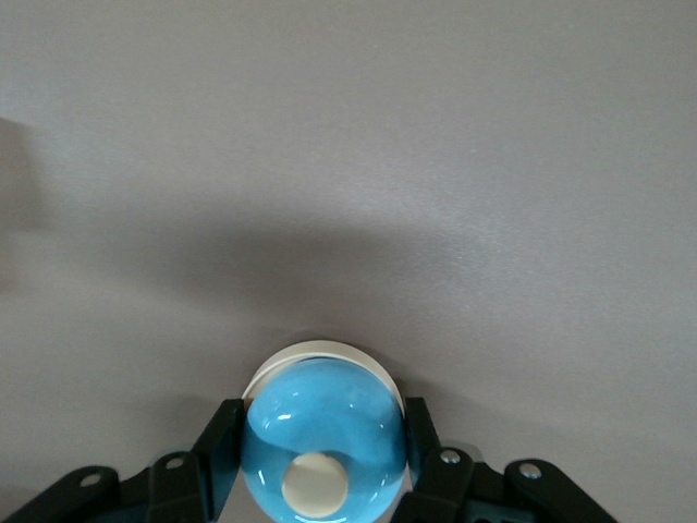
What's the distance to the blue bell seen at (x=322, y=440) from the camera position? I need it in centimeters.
12.4
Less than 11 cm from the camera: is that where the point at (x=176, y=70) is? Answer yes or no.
no
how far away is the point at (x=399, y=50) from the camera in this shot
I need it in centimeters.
16.3
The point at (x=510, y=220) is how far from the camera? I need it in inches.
6.5
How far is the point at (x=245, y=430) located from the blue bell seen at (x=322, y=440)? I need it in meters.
0.029
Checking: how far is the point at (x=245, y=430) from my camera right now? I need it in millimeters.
137
